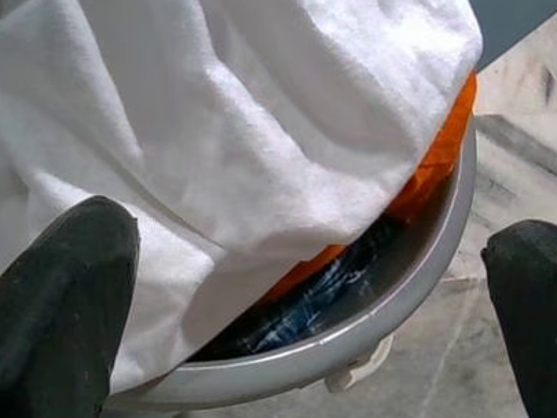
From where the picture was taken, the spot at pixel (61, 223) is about 9.1 cm away.
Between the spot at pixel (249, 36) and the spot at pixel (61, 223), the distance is 8.5 cm.
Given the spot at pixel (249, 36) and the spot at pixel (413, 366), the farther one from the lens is the spot at pixel (413, 366).
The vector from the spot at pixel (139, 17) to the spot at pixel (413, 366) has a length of 85.5 cm.
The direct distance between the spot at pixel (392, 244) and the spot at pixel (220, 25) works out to 18.3 cm.
